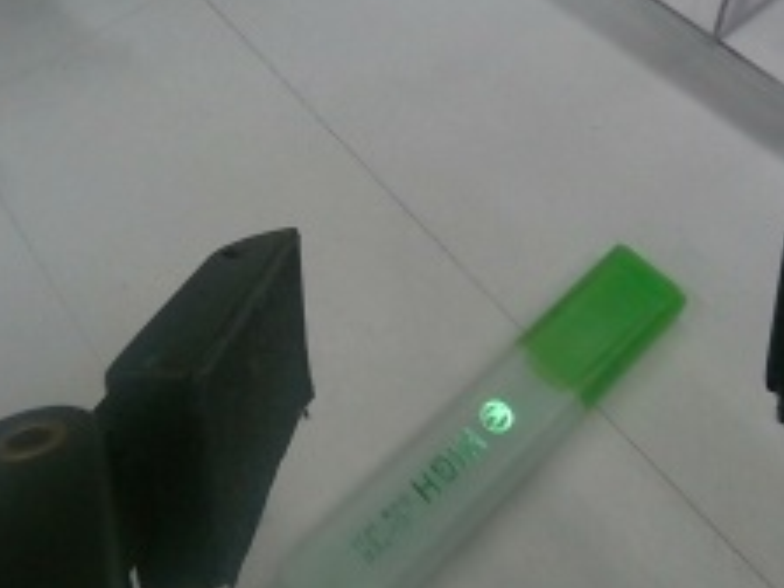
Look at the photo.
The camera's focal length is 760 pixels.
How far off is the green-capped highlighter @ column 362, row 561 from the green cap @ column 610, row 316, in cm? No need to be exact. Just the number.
8

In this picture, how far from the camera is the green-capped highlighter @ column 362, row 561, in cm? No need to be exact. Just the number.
16

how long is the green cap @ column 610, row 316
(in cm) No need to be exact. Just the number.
4

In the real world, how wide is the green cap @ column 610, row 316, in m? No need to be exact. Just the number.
0.02

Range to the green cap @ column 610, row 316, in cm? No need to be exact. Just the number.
19

